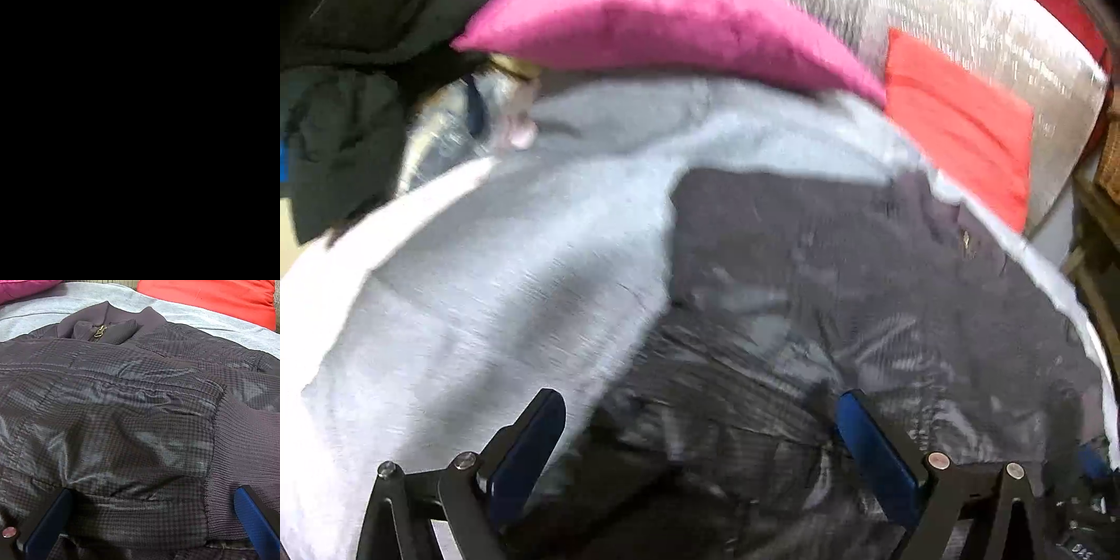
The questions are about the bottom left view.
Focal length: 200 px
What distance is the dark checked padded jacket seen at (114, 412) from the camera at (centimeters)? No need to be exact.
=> 13 centimeters.
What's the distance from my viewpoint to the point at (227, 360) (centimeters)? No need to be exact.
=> 19 centimeters.
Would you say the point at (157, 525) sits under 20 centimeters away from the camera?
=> Yes.
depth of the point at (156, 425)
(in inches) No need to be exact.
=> 5 inches.
